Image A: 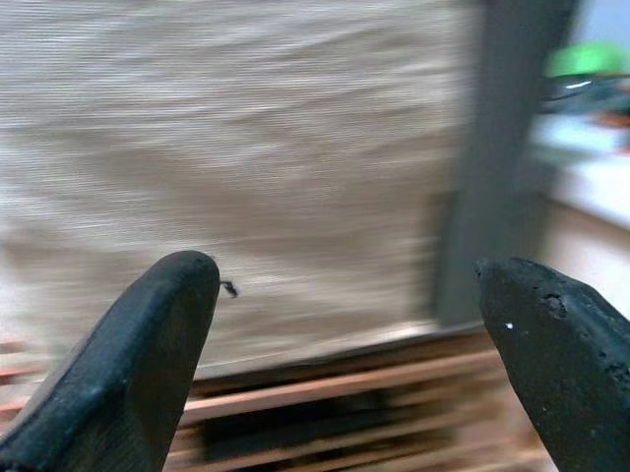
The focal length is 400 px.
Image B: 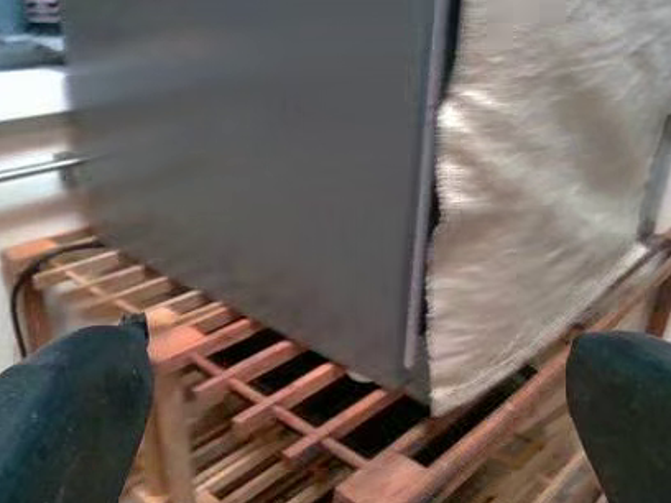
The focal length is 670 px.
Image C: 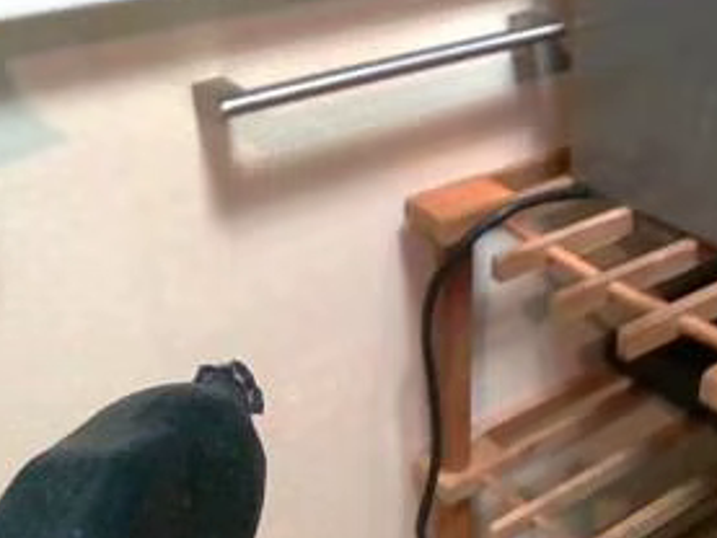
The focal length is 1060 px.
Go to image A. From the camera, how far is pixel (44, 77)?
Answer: 23.4 cm
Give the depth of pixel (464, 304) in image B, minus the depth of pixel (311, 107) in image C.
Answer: -10.6 cm
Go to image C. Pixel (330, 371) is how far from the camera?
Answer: 58.1 cm
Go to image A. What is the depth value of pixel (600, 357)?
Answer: 6.2 cm
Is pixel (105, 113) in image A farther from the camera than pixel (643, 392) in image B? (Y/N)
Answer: Y
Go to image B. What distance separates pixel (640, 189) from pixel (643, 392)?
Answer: 57.7 cm
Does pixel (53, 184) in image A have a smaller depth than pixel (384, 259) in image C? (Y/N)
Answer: Y
